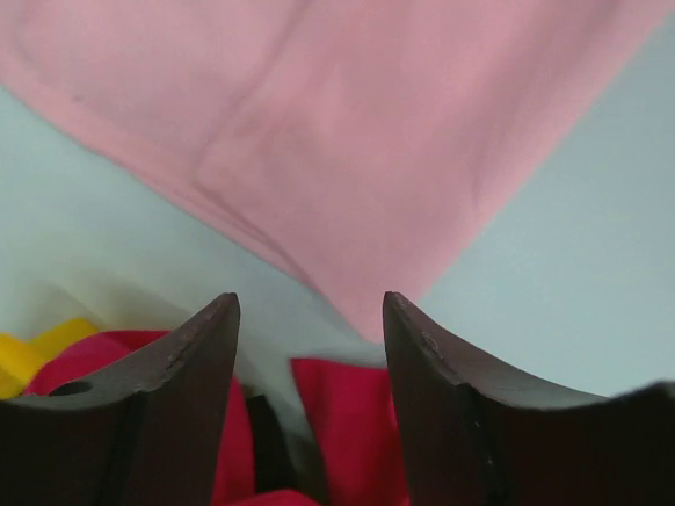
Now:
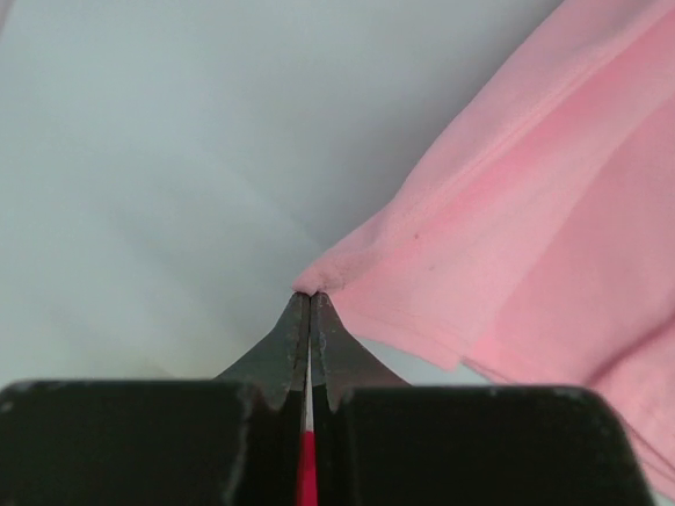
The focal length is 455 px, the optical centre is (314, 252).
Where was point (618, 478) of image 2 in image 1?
on the gripper
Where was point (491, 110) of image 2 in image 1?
out of view
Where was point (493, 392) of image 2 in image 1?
on the gripper
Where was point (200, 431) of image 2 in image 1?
on the gripper
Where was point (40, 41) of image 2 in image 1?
out of view
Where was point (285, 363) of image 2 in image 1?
on the gripper
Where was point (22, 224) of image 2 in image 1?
out of view
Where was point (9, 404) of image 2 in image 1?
on the gripper
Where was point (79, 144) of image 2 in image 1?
out of view
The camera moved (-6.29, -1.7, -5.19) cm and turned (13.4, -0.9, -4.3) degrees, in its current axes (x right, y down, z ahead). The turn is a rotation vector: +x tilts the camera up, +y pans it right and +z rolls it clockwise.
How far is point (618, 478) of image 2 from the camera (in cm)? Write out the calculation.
In image 1: it moves with the camera, so can't triangulate
Depth ≈ 3.0 cm
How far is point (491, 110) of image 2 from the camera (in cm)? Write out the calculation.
In image 1: out of view, so can't triangulate
Depth ≈ 20.2 cm
